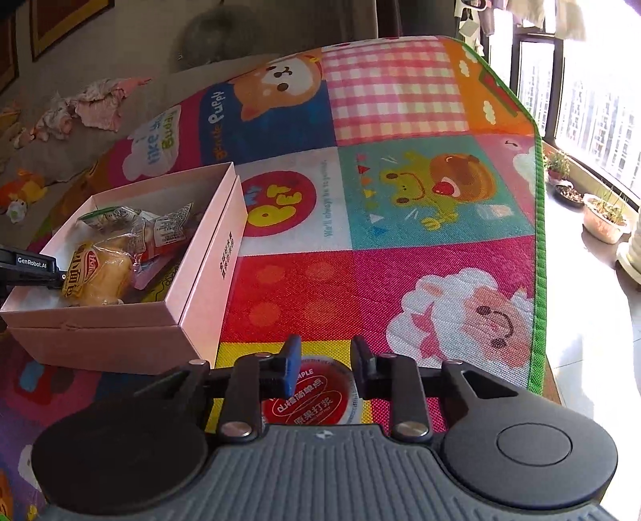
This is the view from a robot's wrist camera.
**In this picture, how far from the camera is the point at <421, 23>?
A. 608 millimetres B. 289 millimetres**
A

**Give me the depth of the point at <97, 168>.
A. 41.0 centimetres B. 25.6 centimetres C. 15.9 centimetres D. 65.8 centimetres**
A

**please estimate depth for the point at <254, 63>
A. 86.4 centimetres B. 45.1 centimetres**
A

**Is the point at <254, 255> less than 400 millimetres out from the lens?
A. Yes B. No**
A

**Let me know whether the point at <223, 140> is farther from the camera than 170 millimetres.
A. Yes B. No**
A

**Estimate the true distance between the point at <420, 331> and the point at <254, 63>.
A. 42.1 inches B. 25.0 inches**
A

